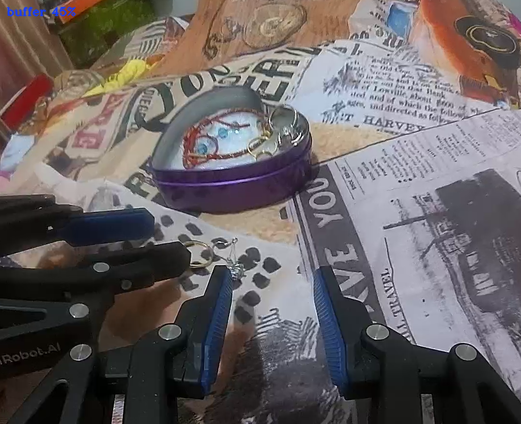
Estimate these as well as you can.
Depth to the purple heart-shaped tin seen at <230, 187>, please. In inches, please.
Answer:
6.7
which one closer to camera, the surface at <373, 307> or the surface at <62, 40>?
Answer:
surface at <373, 307>
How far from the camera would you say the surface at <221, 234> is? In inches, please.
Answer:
6.9
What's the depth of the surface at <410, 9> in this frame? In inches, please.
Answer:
17.8
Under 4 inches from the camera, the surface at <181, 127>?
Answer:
nope
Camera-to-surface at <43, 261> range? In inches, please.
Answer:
6.7
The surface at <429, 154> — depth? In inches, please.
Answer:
7.0
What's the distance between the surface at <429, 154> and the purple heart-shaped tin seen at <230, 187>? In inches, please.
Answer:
5.3
